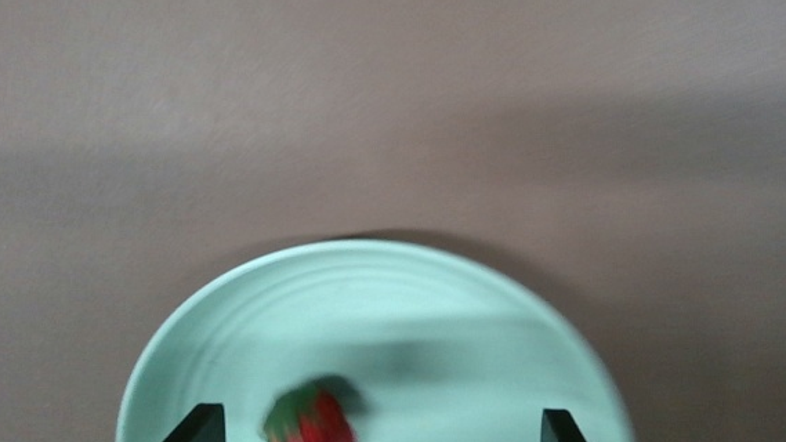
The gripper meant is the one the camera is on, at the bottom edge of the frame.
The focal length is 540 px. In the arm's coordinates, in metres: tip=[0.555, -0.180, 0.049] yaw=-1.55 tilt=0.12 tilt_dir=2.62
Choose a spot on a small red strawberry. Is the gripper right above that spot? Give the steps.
Small red strawberry: pixel (307, 428)
Going straight down, the gripper lands at: (399, 367)
Error right in the picture ~ -0.032 m
Error up in the picture ~ -0.014 m
Picture right, in the arm's axes = (cos(yaw), sin(yaw)) = (cos(-1.55), sin(-1.55)) = (0.021, -1.000)
Picture up, in the arm's axes = (-sin(yaw), cos(yaw)) = (1.000, 0.021)
Move = error right * picture right + error up * picture up = -0.032 * (0.021, -1.000) + (-0.014) * (1.000, 0.021) = (-0.015, 0.032) m
Target = tip + move = (0.555, -0.180) + (-0.015, 0.032) = (0.540, -0.148) m
Distance to move = sqrt((-0.015)**2 + 0.032**2) = 0.035 m
Lined up (within 0.02 m)? 0.035 >= 0.02, so no
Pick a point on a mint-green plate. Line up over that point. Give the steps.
Mint-green plate: pixel (455, 354)
Going straight down, the gripper lands at: (399, 367)
Error right in the picture ~ 0.022 m
Error up in the picture ~ 0.007 m
Picture right, in the arm's axes = (cos(yaw), sin(yaw)) = (cos(-1.55), sin(-1.55)) = (0.021, -1.000)
Picture up, in the arm's axes = (-sin(yaw), cos(yaw)) = (1.000, 0.021)
Move = error right * picture right + error up * picture up = 0.022 * (0.021, -1.000) + 0.007 * (1.000, 0.021) = (0.007, -0.022) m
Target = tip + move = (0.555, -0.180) + (0.007, -0.022) = (0.562, -0.202) m
Distance to move = sqrt(0.007**2 + (-0.022)**2) = 0.023 m
Lined up to begin with (within 0.02 m)? 0.023 >= 0.02, so no
